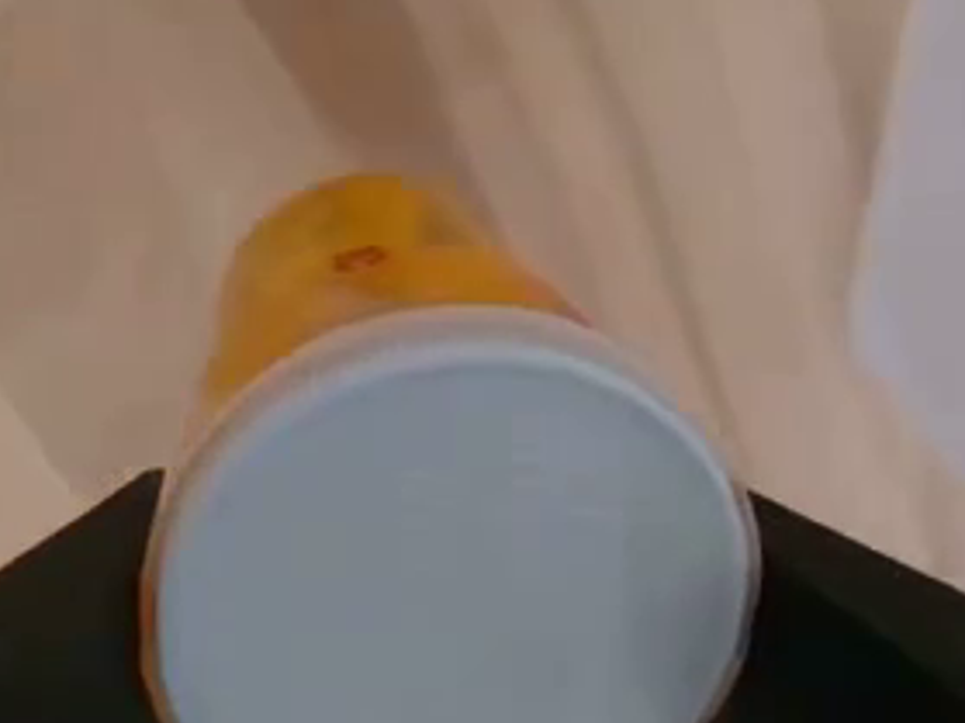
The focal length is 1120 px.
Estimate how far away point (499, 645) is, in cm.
8.0
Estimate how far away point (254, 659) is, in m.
0.079
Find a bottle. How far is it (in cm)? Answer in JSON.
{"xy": [447, 600], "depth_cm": 7.9}
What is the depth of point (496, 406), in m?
0.075
